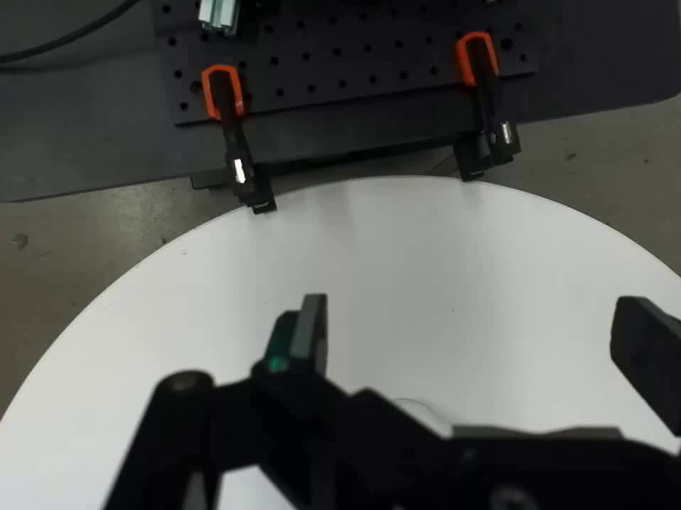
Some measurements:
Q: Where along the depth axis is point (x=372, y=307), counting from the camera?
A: 53.9cm
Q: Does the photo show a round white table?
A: yes
